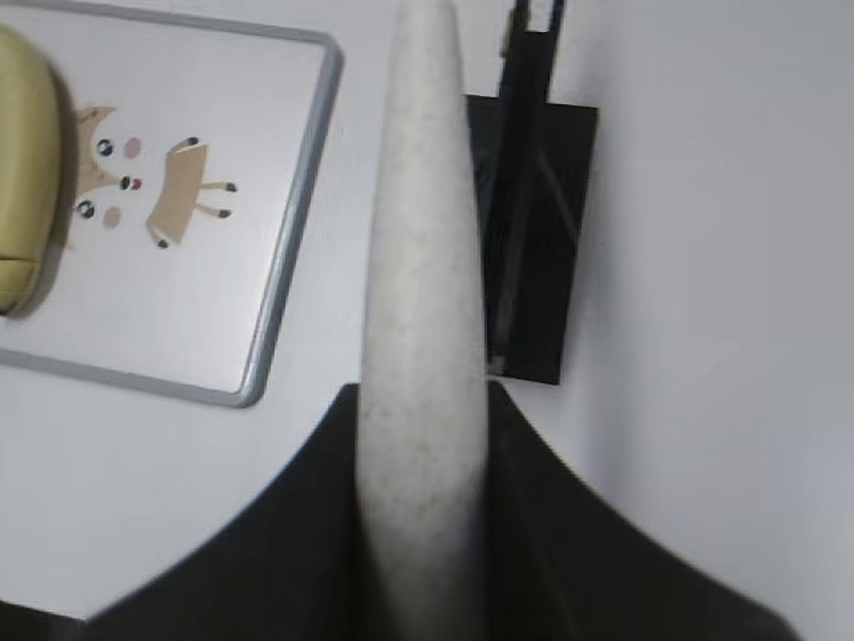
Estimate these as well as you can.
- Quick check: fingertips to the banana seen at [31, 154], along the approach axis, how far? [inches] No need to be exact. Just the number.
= 11
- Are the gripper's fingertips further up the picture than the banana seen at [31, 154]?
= no
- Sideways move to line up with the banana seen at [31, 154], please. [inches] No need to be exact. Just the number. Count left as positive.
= +8
